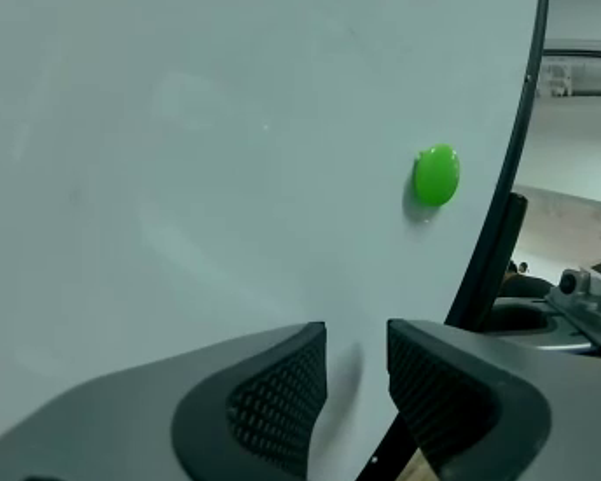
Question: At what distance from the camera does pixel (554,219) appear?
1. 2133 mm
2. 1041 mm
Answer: 1

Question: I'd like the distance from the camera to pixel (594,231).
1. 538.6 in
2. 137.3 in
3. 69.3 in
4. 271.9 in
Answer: 3

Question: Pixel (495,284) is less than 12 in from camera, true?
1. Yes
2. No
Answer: 1

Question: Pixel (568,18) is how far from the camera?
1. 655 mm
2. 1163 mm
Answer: 1

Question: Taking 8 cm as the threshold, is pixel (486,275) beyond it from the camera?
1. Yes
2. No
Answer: 1

